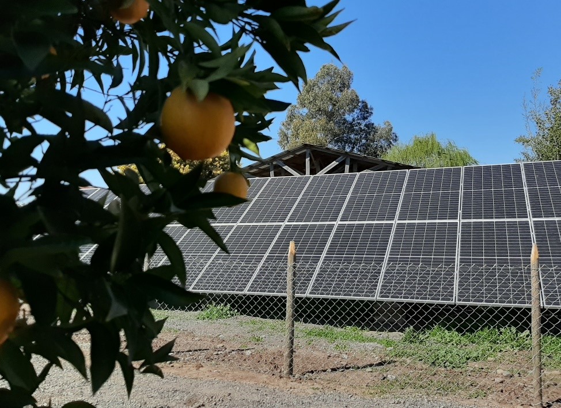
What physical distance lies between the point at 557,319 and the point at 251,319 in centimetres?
408

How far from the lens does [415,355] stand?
19.1 feet

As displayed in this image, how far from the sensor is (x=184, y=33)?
0.89 metres

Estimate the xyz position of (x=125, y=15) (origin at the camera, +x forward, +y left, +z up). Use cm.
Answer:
(105, 30, 37)

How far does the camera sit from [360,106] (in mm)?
38531

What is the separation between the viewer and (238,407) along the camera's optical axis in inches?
177

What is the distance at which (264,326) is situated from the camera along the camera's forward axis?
726cm

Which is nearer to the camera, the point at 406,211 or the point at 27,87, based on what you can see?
the point at 27,87

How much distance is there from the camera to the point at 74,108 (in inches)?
32.1

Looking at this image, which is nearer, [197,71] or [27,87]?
[197,71]

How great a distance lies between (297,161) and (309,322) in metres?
11.1

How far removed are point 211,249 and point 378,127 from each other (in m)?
32.6

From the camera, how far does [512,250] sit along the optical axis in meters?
6.29

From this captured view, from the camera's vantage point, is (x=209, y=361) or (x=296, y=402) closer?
(x=296, y=402)

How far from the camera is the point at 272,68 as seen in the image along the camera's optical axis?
98 centimetres

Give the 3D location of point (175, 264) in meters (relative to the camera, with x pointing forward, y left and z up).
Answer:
(0.87, 0.17, -0.10)

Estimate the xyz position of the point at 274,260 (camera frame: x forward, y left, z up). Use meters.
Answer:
(7.04, 0.08, -0.73)

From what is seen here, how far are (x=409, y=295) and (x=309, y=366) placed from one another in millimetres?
1285

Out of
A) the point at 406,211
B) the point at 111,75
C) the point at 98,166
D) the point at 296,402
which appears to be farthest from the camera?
the point at 406,211

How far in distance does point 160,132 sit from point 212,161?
708 inches

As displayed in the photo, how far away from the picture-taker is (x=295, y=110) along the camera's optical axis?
125 feet

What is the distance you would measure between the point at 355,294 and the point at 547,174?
4021 millimetres

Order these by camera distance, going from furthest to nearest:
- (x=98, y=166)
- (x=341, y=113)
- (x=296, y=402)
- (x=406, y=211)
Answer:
(x=341, y=113) > (x=406, y=211) > (x=296, y=402) > (x=98, y=166)
